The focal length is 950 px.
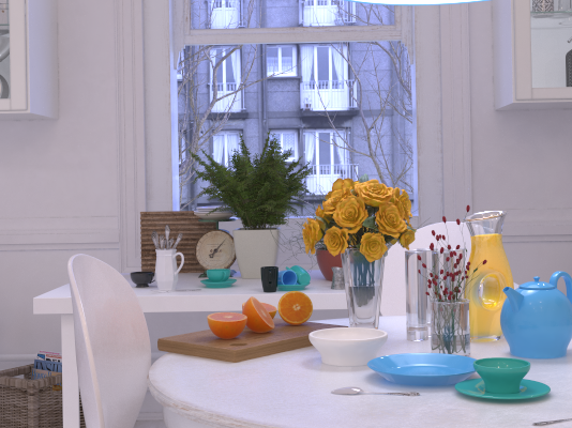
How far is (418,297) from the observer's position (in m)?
1.97

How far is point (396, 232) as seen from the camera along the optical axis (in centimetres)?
194

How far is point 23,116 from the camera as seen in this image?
3.72 metres

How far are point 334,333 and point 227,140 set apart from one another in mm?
5506

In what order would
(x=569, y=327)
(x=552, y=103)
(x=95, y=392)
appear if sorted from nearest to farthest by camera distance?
(x=95, y=392)
(x=569, y=327)
(x=552, y=103)

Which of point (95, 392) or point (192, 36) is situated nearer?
point (95, 392)

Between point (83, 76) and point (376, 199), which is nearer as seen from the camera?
point (376, 199)

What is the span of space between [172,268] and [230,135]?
426cm

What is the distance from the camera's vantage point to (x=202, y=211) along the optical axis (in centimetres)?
348

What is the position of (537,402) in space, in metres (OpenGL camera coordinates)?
(0.38, -0.28, -1.43)

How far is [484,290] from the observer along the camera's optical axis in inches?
79.1

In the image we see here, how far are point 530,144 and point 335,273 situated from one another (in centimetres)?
130

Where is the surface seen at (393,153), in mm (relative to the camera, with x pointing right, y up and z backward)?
(821, 462, -7216)

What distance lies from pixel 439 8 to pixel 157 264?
1.67 metres

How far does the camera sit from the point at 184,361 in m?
1.82

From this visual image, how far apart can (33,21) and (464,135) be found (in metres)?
1.76

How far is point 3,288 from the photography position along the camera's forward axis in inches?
157

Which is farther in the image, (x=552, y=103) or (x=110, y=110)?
(x=110, y=110)

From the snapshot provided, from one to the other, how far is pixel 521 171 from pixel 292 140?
351cm

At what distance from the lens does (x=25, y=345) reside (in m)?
3.98

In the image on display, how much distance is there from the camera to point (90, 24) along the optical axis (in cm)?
392

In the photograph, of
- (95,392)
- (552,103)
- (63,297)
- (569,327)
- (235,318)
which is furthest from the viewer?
(552,103)

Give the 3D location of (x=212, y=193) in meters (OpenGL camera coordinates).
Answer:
(-0.26, 0.07, -3.35)
